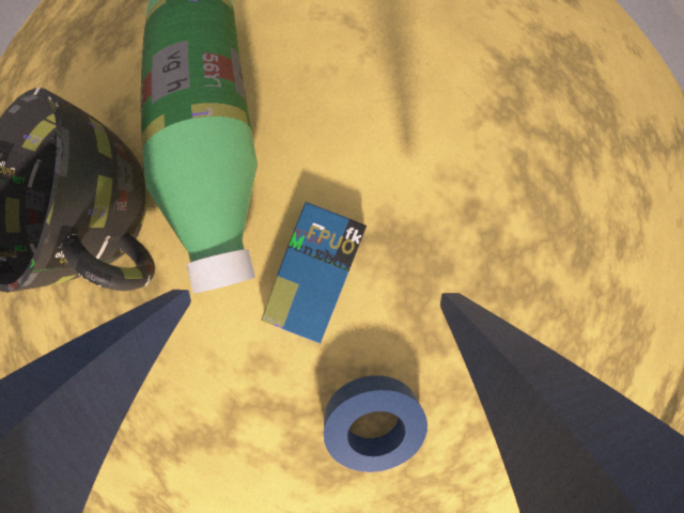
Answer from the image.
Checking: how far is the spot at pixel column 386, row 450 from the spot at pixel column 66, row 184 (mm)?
202 millimetres
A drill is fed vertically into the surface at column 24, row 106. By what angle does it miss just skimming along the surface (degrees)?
1 deg
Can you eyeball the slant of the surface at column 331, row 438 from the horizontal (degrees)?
0 deg
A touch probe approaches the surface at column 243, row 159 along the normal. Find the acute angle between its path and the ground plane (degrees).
22 deg
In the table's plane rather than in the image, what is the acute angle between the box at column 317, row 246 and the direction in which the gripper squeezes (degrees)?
69 deg
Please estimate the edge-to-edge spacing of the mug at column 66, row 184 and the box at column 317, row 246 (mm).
58 millimetres
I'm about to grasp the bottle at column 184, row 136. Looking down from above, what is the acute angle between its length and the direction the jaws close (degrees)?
76 deg
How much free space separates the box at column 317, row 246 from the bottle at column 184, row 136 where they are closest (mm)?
12 millimetres
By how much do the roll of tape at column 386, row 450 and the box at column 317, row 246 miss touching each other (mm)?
31 millimetres
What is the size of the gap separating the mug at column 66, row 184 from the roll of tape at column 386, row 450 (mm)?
110 millimetres
